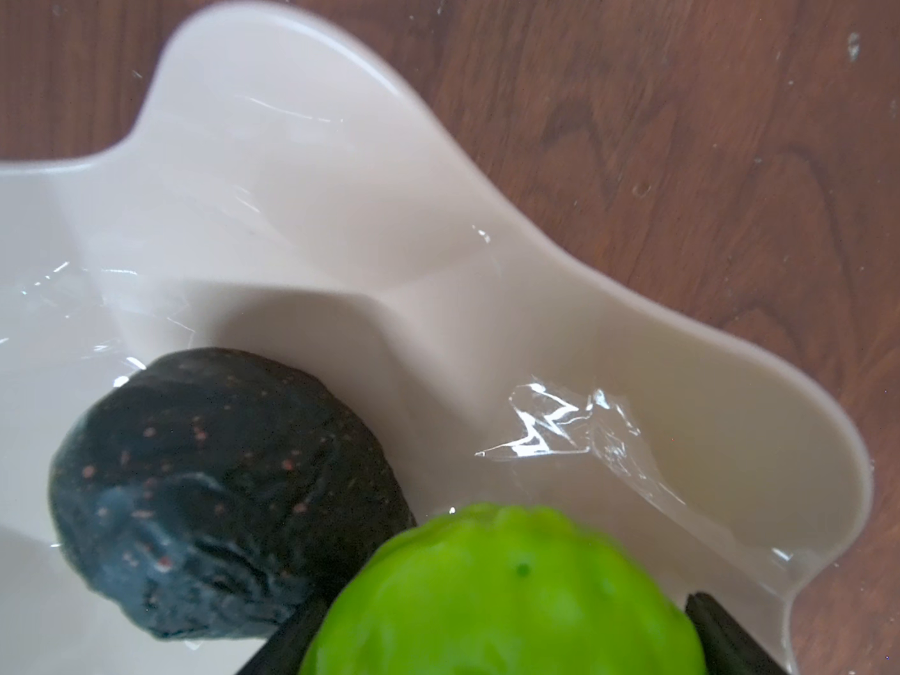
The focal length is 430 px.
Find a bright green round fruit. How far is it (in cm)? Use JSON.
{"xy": [501, 663], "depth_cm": 6.2}
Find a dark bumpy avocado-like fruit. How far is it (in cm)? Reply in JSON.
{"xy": [217, 491], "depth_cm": 8.1}
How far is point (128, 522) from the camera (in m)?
0.078
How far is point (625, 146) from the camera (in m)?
0.119
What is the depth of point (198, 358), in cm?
10.2
